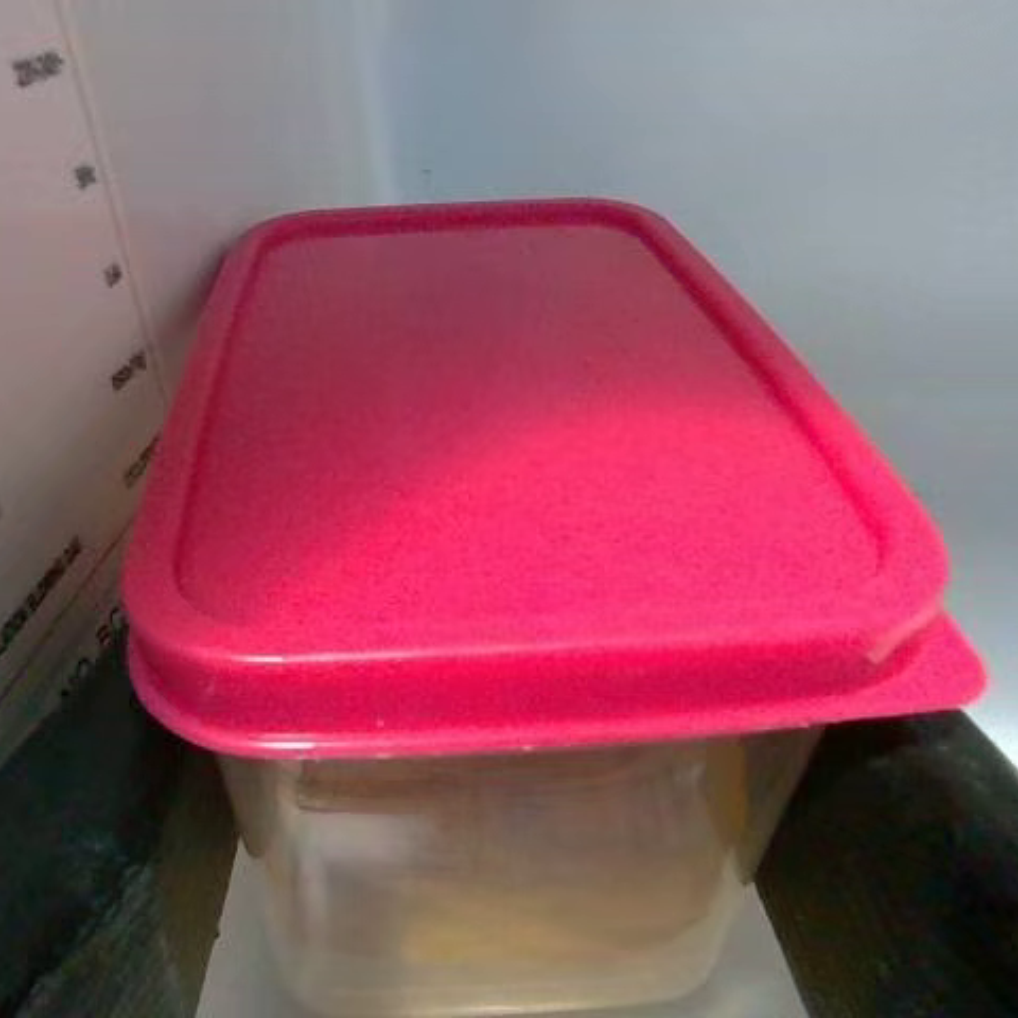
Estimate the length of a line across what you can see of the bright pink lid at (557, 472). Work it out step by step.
Real size ≈ 5.9 cm
Endpoints: (148, 494), (878, 456)
Size in the image = √((878 - 148)² + (494 - 456)²) = 731 px
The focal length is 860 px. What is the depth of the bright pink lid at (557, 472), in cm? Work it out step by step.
Depth = focal length × real size / size in the image = 860 × 5.9 / 731 = 6.9 cm
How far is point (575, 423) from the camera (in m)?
0.074
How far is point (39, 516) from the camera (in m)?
0.077
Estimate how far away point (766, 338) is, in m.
0.084
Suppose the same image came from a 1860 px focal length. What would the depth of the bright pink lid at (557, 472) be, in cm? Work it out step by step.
Depth = focal length × real size / size in the image = 1860 × 5.9 / 731 = 15.0 cm
